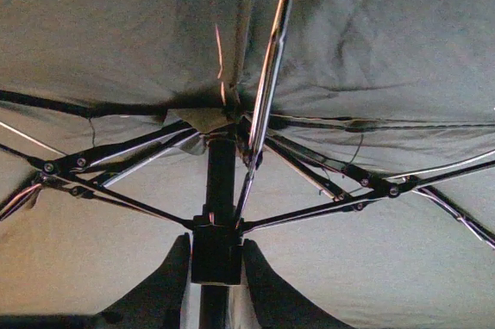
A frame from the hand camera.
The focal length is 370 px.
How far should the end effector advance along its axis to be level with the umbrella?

9 centimeters

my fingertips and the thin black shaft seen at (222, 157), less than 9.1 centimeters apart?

yep

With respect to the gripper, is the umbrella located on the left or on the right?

right

